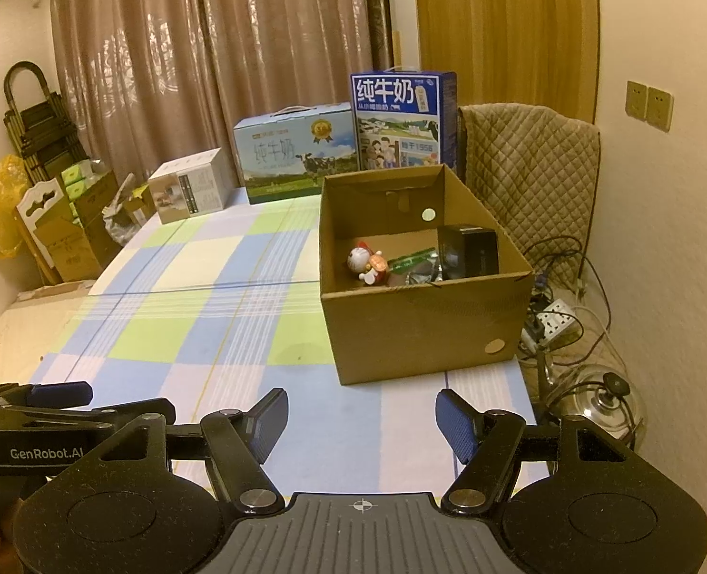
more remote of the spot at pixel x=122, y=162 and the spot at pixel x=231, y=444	The spot at pixel x=122, y=162.
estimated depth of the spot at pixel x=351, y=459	0.32 metres.
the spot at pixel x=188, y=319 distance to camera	0.53 metres.
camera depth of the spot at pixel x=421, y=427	0.34 metres.
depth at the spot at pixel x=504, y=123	0.76 metres.
